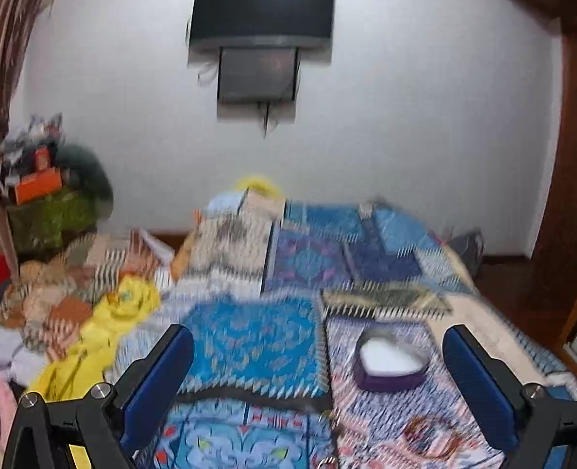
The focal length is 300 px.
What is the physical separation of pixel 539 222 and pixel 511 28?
146.1 cm

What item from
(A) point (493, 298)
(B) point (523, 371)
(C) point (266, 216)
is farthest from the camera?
(A) point (493, 298)

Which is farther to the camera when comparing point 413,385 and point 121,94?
point 121,94

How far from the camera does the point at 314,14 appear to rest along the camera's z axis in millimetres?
1210

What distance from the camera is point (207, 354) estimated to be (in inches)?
14.37

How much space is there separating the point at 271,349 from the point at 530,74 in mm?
2284

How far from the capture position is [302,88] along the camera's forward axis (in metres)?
1.43

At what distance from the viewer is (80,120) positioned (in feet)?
4.66

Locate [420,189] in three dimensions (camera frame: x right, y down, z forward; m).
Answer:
(0.787, -0.274, 1.652)

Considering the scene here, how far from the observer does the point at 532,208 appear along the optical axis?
5.570 feet

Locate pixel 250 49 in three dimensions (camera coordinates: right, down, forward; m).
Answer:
(-0.212, -0.923, 1.281)

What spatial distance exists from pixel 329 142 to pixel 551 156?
168.6 cm

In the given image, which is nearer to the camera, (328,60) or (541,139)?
(328,60)

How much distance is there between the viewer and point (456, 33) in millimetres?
1268

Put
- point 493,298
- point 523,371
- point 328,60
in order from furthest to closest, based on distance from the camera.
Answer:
1. point 493,298
2. point 328,60
3. point 523,371

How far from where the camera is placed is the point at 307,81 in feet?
4.66

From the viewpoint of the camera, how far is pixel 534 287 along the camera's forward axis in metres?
1.54

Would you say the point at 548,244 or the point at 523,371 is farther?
the point at 548,244

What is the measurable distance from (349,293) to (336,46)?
136.1cm

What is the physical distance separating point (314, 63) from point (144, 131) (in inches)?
39.30

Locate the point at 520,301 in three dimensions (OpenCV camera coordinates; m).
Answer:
(1.473, 0.422, 1.447)

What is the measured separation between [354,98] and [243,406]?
1.53 metres

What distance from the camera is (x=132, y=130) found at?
4.836ft
